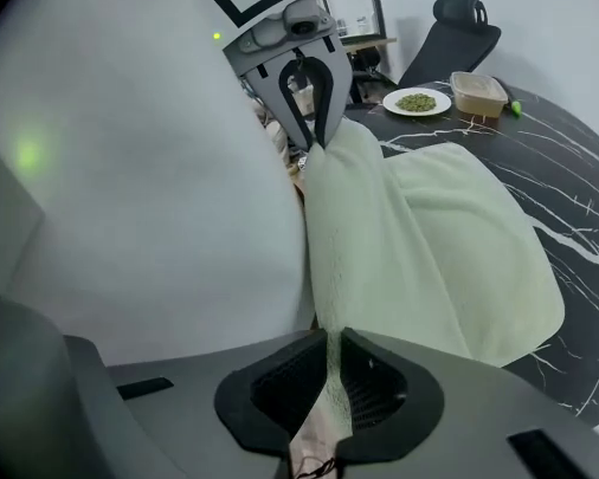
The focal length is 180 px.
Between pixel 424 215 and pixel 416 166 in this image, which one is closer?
pixel 424 215

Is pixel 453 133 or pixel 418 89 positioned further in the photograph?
pixel 418 89

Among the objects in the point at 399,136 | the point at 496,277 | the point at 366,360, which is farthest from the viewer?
the point at 399,136

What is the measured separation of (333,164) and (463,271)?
17.8 centimetres

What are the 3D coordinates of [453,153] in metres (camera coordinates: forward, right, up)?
(0.199, 0.235, 0.140)

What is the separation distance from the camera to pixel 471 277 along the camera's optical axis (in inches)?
5.22

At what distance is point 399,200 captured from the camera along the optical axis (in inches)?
7.49

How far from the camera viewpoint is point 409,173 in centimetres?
22.3

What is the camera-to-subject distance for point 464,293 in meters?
0.131

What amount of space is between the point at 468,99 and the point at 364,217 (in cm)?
38.8

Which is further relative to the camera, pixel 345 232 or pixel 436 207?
pixel 436 207

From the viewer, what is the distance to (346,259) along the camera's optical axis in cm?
12.0

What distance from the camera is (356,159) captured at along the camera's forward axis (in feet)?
0.522

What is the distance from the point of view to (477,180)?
6.55 inches

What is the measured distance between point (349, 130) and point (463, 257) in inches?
7.56

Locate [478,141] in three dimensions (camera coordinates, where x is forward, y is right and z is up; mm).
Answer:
(192, 302, 178)

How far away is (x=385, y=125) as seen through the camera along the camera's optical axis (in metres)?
0.299

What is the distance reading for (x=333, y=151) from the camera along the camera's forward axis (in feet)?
0.556

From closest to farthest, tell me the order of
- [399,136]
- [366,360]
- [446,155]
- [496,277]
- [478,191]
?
[366,360]
[496,277]
[478,191]
[446,155]
[399,136]

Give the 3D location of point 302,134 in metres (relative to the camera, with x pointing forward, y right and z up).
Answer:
(0.169, 0.000, 0.107)

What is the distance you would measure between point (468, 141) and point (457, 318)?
298mm

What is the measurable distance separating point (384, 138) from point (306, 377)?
0.365 meters

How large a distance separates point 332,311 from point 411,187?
20.3cm
